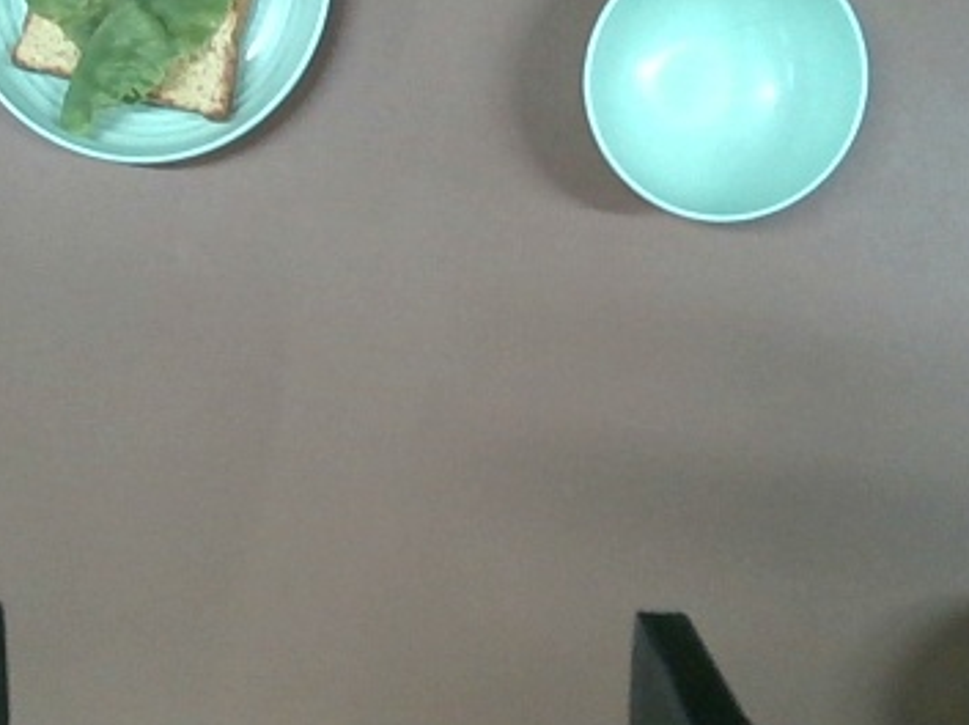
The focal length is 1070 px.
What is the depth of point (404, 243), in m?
0.573
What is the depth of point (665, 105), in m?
0.550
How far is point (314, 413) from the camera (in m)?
0.583
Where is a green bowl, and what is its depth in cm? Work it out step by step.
Pixel: (728, 50)
Opposite edges: (586, 79), (866, 79)
Size in pixels = 866 − 586 = 280 px
Physical size ≈ 13.2 cm
Distance from the camera = focal length × physical size ÷ size in pixels = 1070 × 13.2 ÷ 280 = 50.4 cm
